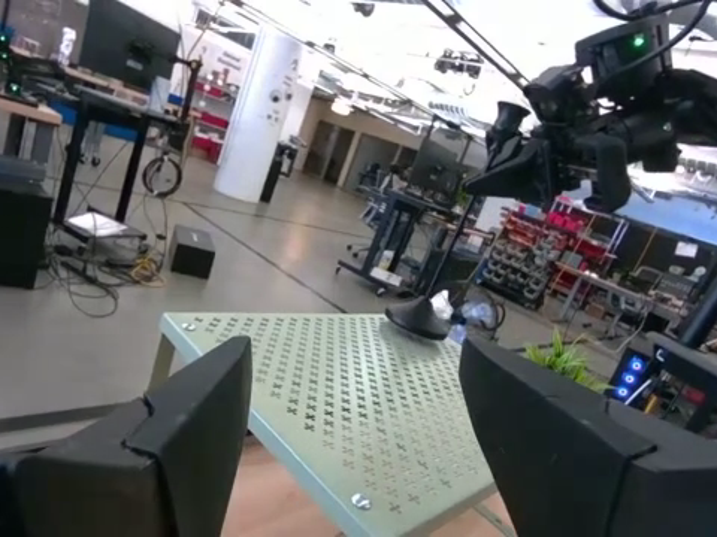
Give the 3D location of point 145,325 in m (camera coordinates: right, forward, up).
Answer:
(-1.043, 2.273, -0.281)

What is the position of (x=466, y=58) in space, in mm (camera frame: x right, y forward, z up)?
(1059, 4917, 2084)

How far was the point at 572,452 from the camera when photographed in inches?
2.81

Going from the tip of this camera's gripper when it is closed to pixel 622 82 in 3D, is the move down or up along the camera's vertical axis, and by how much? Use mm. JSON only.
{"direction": "up", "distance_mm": 182}

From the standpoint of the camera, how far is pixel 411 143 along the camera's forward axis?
533.0 centimetres

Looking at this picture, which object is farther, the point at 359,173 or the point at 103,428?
the point at 359,173

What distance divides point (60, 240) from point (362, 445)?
3161 millimetres

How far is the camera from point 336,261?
4.389 m

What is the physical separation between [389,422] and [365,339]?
10.7 cm

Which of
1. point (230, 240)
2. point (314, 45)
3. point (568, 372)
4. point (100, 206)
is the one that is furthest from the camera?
point (314, 45)

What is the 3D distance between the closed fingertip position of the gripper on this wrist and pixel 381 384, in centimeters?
20.7

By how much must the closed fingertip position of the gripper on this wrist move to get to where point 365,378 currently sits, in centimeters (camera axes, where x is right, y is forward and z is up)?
(0.3, 20.1, -5.0)

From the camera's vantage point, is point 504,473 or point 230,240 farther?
point 230,240

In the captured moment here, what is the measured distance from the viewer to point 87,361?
1847mm

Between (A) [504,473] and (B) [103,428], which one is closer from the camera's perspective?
(B) [103,428]

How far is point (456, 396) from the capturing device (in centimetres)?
33.3

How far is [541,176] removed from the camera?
1.512 ft

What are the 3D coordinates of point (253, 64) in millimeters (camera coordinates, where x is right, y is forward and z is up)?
(-1016, 4558, 1951)

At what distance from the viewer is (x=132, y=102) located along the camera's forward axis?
2979mm

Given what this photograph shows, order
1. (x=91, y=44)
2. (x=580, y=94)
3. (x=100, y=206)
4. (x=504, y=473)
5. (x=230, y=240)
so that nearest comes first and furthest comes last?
(x=504, y=473) → (x=580, y=94) → (x=91, y=44) → (x=100, y=206) → (x=230, y=240)

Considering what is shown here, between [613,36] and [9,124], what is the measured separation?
9.816 feet

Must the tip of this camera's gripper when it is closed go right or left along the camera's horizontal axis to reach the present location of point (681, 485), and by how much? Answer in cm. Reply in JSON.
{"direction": "right", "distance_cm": 3.4}

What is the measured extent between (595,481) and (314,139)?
5771mm

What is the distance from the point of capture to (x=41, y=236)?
87.82 inches

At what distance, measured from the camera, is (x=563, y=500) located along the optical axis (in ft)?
0.241

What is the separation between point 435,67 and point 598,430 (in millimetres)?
5426

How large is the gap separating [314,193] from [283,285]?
2426 mm
